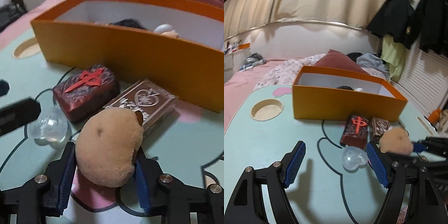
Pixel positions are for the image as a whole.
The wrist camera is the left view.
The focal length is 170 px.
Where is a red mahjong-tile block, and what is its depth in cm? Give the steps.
Position in the image: (88, 87)
Edges: (61, 108), (114, 74)
Size in pixels = sqrt((114 - 61)^2 + (108 - 74)^2) = 63 px
Actual size: about 5.8 cm
Distance from the camera = focal length * actual size / size in pixels = 170 * 5.8 / 63 = 15.7 cm
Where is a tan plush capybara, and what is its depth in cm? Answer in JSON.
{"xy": [111, 150], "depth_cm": 9.4}
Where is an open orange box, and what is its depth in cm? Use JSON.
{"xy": [147, 53], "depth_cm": 13.9}
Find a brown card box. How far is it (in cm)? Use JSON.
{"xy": [144, 103], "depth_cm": 13.9}
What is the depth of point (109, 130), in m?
0.099
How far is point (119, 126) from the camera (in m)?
0.099
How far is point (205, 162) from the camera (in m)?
0.117
